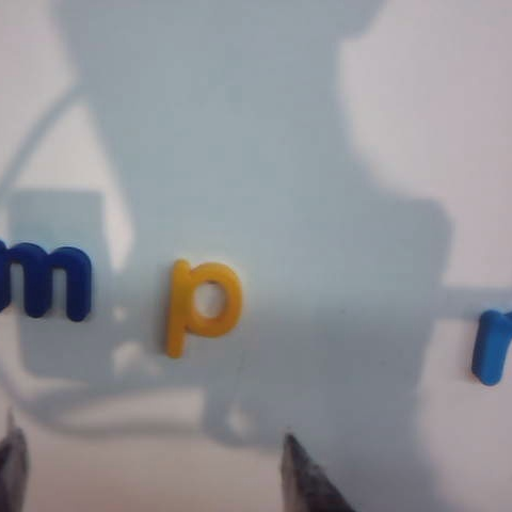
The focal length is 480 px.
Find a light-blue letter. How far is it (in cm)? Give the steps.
Position in the image: (499, 341)
Edge pixels: (495, 384), (507, 312)
Size in pixels = √((507 − 495)² + (384 − 312)²) = 73 px
True size ≈ 2.3 cm
Depth = focal length × true size ÷ size in pixels = 480 × 2.3 ÷ 73 = 15.1 cm
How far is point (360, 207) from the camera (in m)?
0.146
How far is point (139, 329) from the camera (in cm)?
16.1
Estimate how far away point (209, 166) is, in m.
0.146
